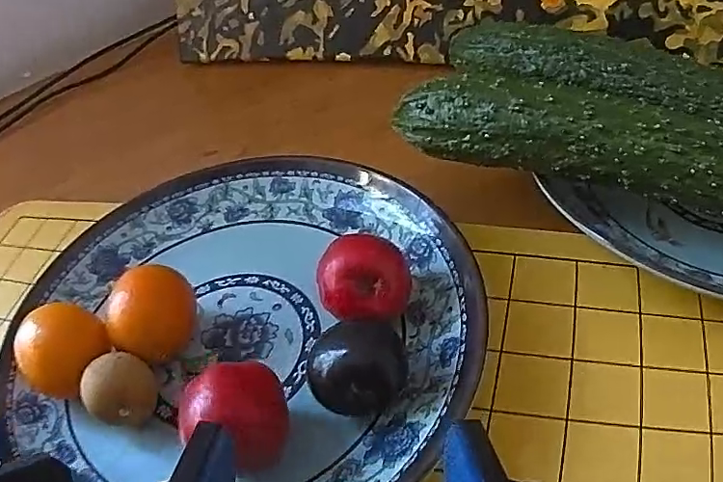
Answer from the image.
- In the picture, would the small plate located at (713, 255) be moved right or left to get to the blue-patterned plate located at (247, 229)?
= left
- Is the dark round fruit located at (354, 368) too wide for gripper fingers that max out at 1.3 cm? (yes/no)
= Yes.
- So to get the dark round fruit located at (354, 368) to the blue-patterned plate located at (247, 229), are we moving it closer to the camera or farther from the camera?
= farther
